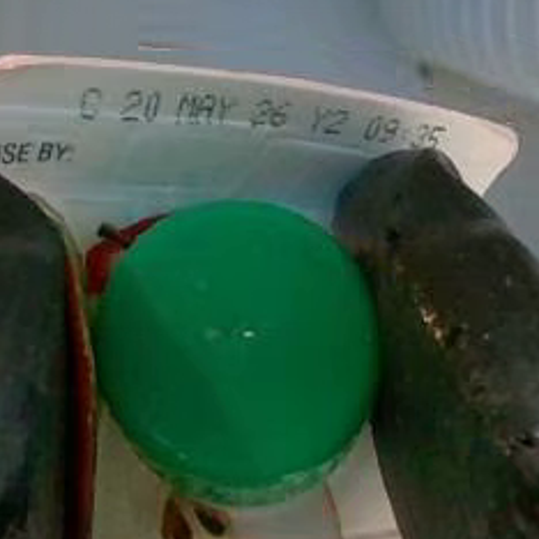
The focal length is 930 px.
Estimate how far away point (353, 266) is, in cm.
8.8
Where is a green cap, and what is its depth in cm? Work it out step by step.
Position in the image: (238, 351)
Edges: (237, 201), (237, 503)
Size in pixels = 503 - 201 = 302 px
Actual size: about 2.7 cm
Distance = focal length * actual size / size in pixels = 930 * 2.7 / 302 = 8.3 cm
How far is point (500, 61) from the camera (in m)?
0.20
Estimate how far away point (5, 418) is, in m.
0.06
